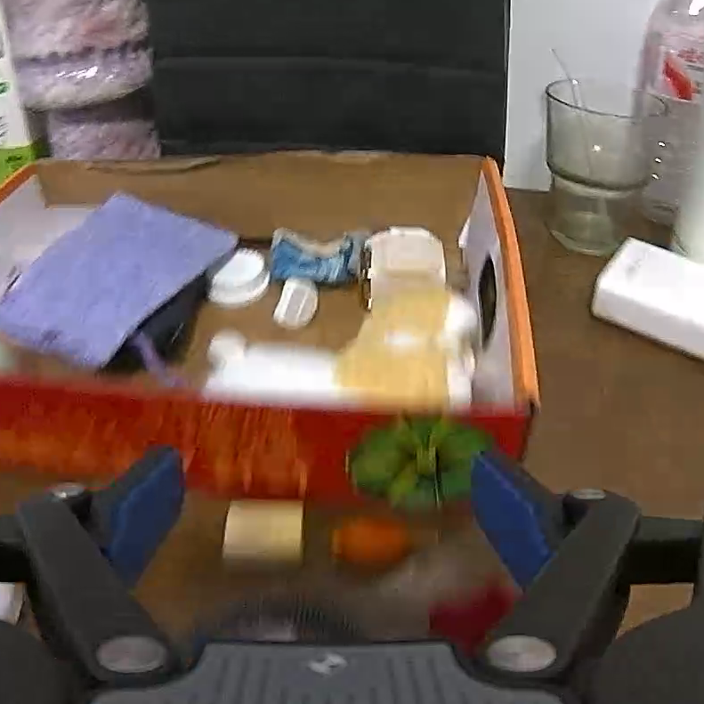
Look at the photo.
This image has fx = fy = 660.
Question: Starting at the camera, which would the arm touch after the shorter straight move, the beige block @ [264, 531] or the white lid?
Answer: The beige block

Question: If the gripper always grabs whichever remaining object is closest to the camera, would it grab the white lid later than the beige block @ [264, 531]?
Answer: Yes

